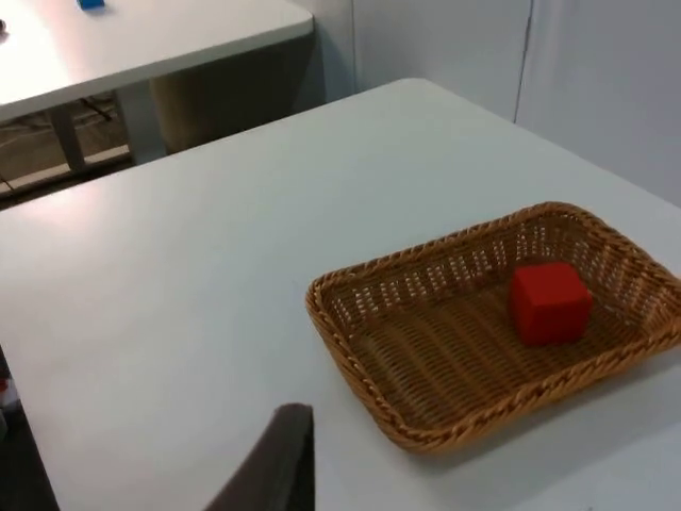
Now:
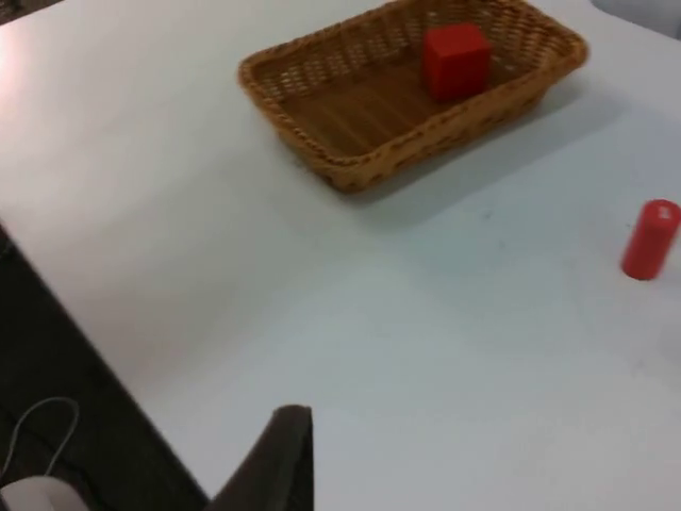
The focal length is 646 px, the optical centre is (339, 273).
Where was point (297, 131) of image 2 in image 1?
[366, 383]
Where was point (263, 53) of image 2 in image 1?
[337, 274]
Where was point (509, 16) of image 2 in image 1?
[610, 254]
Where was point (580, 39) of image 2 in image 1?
out of view
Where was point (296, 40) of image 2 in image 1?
[374, 261]
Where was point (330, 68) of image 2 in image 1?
[407, 291]
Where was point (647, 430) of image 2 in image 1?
out of view
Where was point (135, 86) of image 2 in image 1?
[197, 277]
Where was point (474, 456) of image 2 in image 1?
out of view
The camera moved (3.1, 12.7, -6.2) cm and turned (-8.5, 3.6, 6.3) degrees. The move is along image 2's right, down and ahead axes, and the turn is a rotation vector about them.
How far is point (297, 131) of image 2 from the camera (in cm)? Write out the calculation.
In image 1: (366, 383)
Lens distortion: small
Corrected for the turn = (366, 383) rotated by (8.5, -3.6, -6.3) degrees = (332, 285)
Disparity in y = 285 - 131 = 154 px
Pixels from centre = 285 - 273 = 12 px
Depth = (focal length * move down - pixels from centre * move ahead) / disparity = (646 * 12.7 - 12 * (-6.2)) / 154 = (8204.2 - (-74.4)) / 154 = 8278.6 / 154 = 53.8 cm
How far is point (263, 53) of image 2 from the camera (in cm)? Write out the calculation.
In image 1: (337, 274)
Lens distortion: small
Corrected for the turn = (337, 274) rotated by (8.5, -3.6, -6.3) degrees = (291, 180)
Disparity in y = 180 - 53 = 127 px
Pixels from centre = 180 - 273 = -93 px
Depth = (focal length * move down - pixels from centre * move ahead) / disparity = (646 * 12.7 - (-93) * (-6.2)) / 127 = (8204.2 - 576.6) / 127 = 7627.6 / 127 = 60.1 cm
